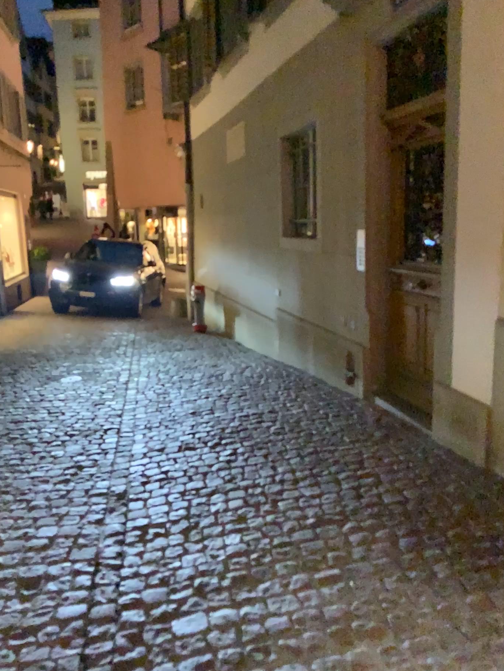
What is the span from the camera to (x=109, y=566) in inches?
96.0

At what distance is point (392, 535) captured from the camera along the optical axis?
2.47m

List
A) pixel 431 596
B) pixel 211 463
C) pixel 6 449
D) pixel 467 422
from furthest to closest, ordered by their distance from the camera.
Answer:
1. pixel 6 449
2. pixel 211 463
3. pixel 467 422
4. pixel 431 596

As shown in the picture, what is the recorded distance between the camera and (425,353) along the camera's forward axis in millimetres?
3911

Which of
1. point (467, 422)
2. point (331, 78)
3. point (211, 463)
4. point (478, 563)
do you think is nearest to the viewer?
point (478, 563)

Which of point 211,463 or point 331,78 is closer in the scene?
point 211,463

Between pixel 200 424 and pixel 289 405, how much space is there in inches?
29.1

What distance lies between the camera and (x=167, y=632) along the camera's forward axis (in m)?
1.99

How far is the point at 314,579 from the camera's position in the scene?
7.24 feet

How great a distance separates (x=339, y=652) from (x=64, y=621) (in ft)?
3.20

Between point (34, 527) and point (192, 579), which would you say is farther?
point (34, 527)

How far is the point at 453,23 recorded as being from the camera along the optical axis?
2.97 m

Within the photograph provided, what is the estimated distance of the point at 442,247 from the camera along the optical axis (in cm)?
321

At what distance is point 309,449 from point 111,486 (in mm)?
1177

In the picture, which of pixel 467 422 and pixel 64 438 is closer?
pixel 467 422

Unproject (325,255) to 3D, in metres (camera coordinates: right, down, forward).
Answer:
(0.63, -0.68, 4.98)

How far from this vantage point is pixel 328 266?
16.3ft

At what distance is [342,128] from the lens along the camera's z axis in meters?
4.41

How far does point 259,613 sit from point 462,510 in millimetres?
1093

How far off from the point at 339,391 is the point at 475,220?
2186 mm

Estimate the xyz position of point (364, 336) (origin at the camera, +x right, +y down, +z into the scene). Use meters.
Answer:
(0.86, 0.01, 4.45)

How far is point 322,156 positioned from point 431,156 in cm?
119

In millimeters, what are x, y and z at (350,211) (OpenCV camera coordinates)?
(764, -960, 4520)
